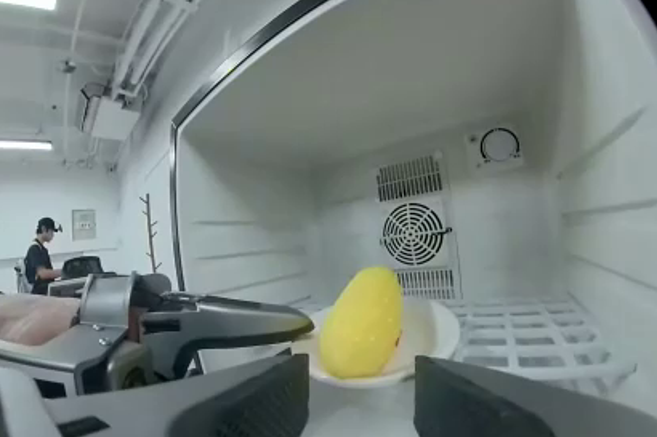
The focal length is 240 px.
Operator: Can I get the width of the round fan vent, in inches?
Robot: Best guess: 3.3 inches.
